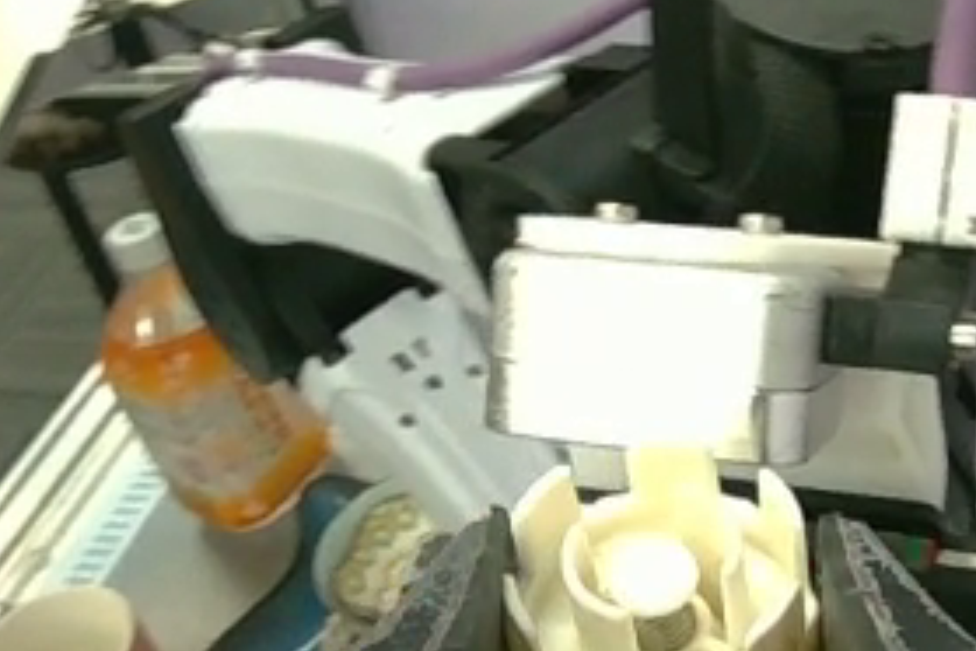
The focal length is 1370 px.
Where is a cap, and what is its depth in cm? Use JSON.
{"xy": [662, 600], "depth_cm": 12.7}
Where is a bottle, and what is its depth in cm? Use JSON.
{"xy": [232, 442], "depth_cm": 79.7}
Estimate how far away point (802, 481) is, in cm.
20.8
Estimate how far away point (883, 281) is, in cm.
17.0
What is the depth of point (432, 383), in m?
0.53
